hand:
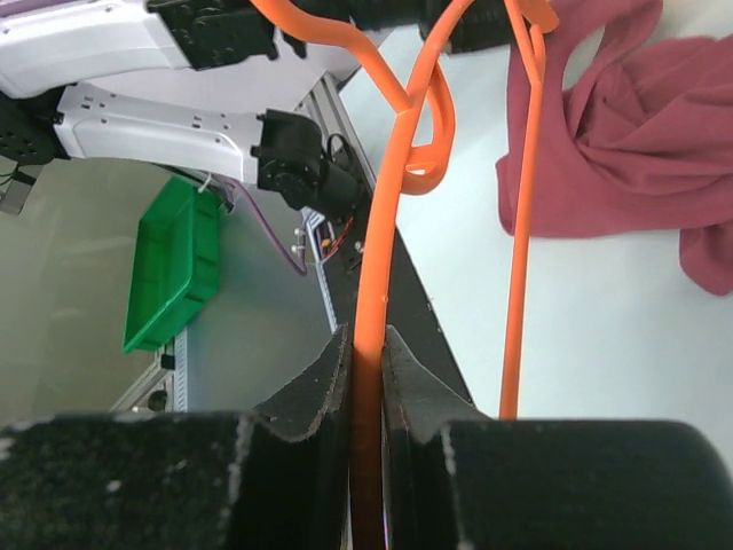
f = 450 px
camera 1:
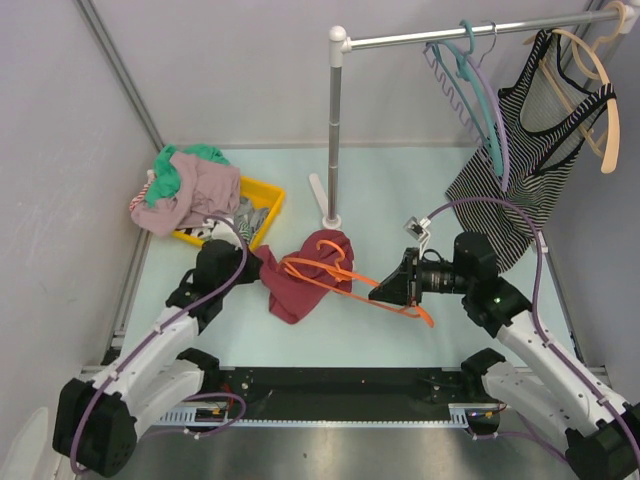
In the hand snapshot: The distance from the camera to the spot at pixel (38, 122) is 411 millimeters.
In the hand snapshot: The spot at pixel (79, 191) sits 1329 millimeters from the camera.
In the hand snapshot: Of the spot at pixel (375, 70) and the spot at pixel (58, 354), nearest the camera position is the spot at pixel (375, 70).
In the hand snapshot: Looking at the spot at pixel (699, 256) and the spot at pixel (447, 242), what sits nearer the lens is the spot at pixel (699, 256).
